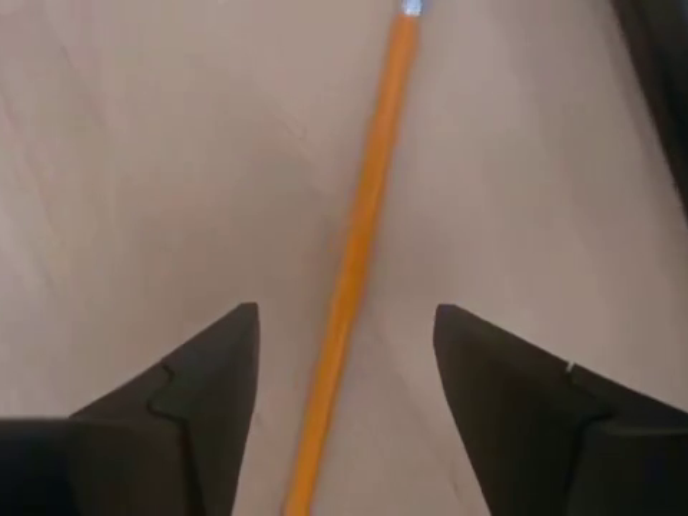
the loose orange pencil near 359,245 range from camera (cm):
14.3
camera-to-pixel 152,171 distance (cm):
13.2
pixel 185,105 distance from viewpoint (cm):
13.0
camera range to pixel 265,204 (cm):
13.8
measured depth of pixel 30,66 (cm):
12.2
measured depth of pixel 624,242 (cm):
15.4
estimated depth of pixel 384,211 (cm):
14.3
